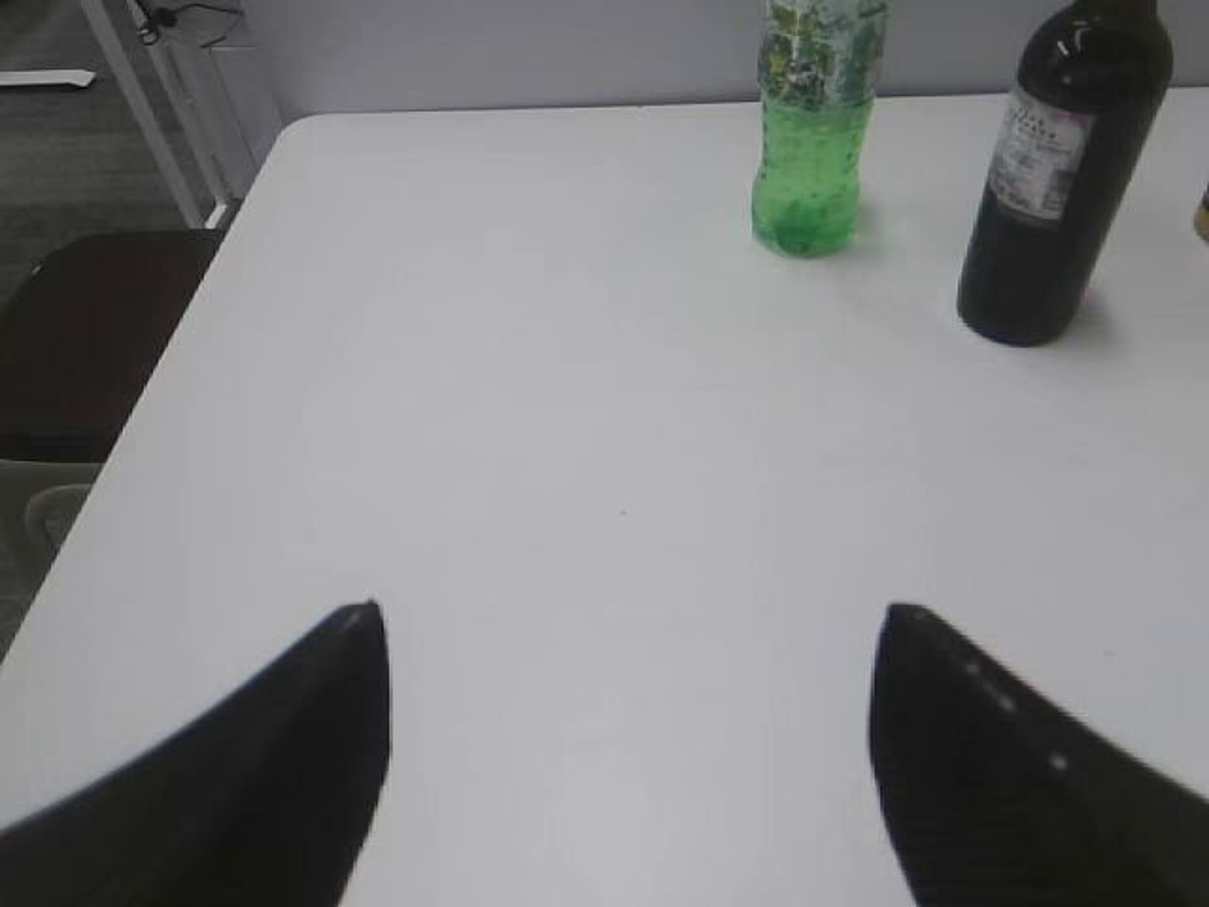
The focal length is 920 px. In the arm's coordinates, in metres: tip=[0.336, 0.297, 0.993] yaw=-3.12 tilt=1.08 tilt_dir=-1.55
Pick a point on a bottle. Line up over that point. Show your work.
Bottle: pixel (1092, 76)
Going straight down, the gripper lands: below the picture
Gap right in the picture ≈ 0.192 m
Gap up in the picture ≈ 0.303 m
Picture right, in the arm's axes = (cos(yaw), sin(yaw)) = (cos(-3.12), sin(-3.12)) = (-1.000, -0.022)
Picture up, in the arm's axes = (-sin(yaw), cos(yaw)) = (0.022, -1.000)
Move = gap right × picture right + gap up × picture up = 0.192 × (-1.000, -0.022) + 0.303 × (0.022, -1.000) = (-0.185, -0.307) m
New position = tip + move = (0.336, 0.297) + (-0.185, -0.307) = (0.151, -0.010) m
Distance to move = √((-0.185)² + (-0.307)²) = 0.358 m
Already lined up (within 0.02 m)? 0.358 ≥ 0.02, so no
